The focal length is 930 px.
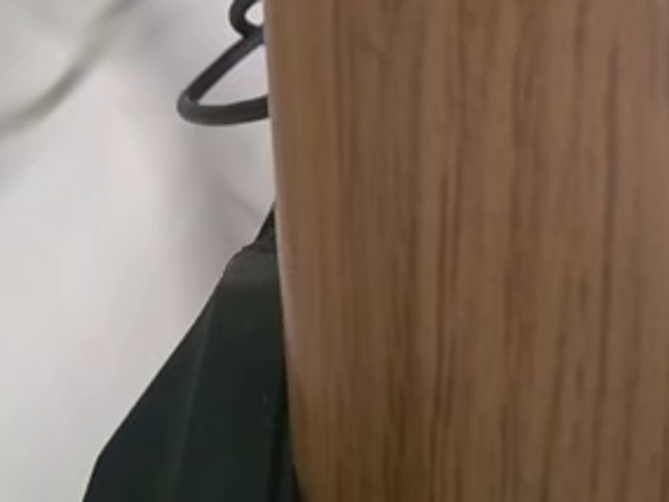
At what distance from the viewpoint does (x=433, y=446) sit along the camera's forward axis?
60mm

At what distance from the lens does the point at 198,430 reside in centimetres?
6.8

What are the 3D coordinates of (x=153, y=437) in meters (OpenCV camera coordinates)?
(-0.013, 0.013, 0.068)

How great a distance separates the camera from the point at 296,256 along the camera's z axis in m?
0.06

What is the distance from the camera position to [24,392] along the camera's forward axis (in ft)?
0.80

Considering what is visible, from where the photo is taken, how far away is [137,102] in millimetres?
340

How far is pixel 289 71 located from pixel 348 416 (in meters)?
0.02

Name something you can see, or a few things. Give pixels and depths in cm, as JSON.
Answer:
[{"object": "light-wood rail", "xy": [562, 71], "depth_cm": 5.5}]

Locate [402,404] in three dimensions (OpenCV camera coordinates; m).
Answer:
(0.004, 0.010, 0.060)

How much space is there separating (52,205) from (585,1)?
9.43 inches

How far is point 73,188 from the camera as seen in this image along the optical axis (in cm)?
28.6

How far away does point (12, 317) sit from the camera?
0.803 feet

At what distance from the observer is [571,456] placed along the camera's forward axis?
0.196 ft

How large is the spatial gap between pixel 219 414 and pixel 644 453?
0.03 meters
